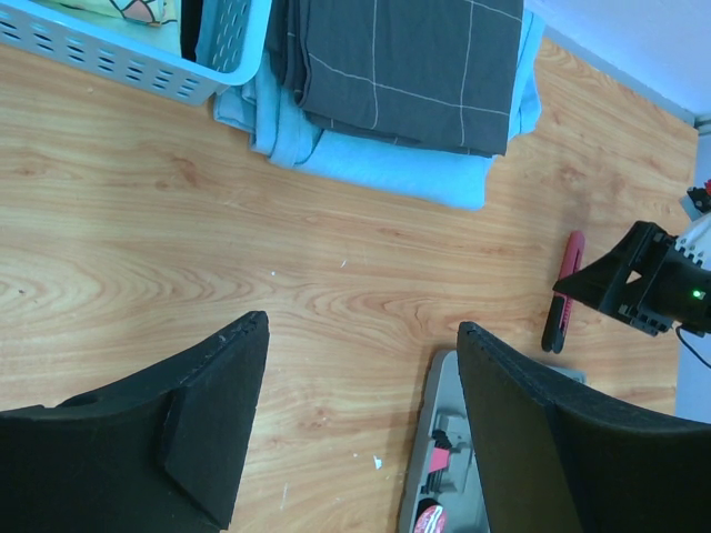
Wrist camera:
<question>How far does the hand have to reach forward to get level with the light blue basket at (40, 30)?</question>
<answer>0.149 meters</answer>
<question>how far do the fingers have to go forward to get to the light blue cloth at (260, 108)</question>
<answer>0.196 meters</answer>
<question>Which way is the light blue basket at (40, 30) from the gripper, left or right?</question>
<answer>left</answer>
